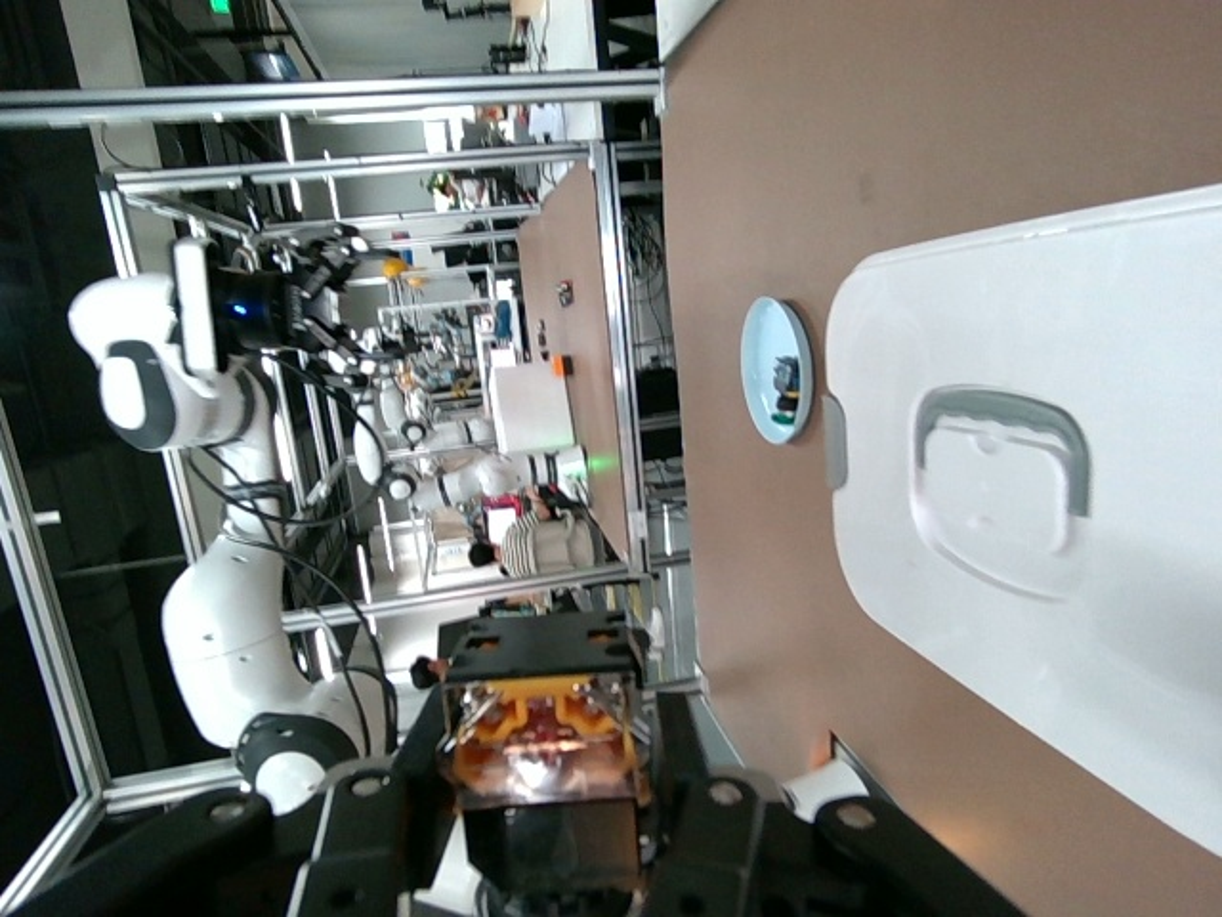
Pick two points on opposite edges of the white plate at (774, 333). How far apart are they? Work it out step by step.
Actual size ≈ 17.9 cm
Edges: (778, 300), (778, 444)
Apparent size = 444 - 300 = 144 px
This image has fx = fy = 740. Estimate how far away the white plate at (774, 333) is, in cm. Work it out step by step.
Distance from the camera = focal length × actual size / apparent size = 740 × 17.9 / 144 = 92.0 cm
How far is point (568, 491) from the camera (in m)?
2.716
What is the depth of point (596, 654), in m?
0.137
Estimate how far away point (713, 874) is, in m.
0.091
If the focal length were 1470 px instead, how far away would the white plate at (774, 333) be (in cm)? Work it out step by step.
Distance from the camera = focal length × actual size / apparent size = 1470 × 17.9 / 144 = 182.7 cm
